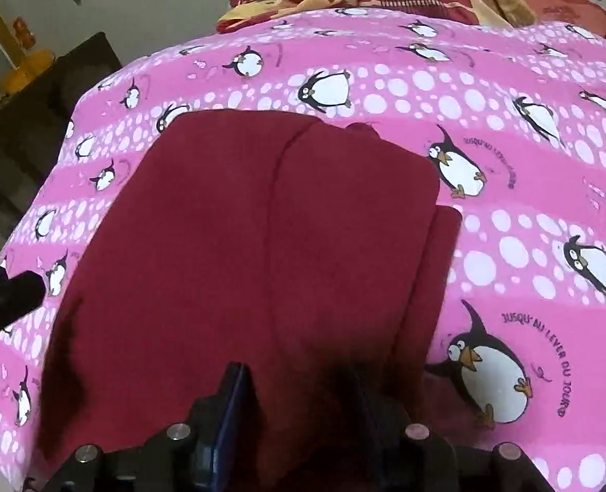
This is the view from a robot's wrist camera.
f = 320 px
Need depth of the surface at (63, 374) from the camera.
About 13.1 centimeters.
Report the depth value at the surface at (185, 73).
About 33.6 centimeters.
What is the distance between the surface at (161, 81) and the surface at (63, 374), measured point to point?
About 36.6 centimeters.
Can you tell me which is farther away, the surface at (397, 444) or the surface at (347, 157)?
The surface at (347, 157).
Can you estimate how far the surface at (353, 221) is from the surface at (229, 331)?
About 6.9 centimeters.
Tell me which of the surface at (229, 331) and the surface at (161, 81) sits nearer to the lens.
The surface at (229, 331).
How far away from the viewer does the surface at (353, 221) sit?
About 13.3 centimeters.
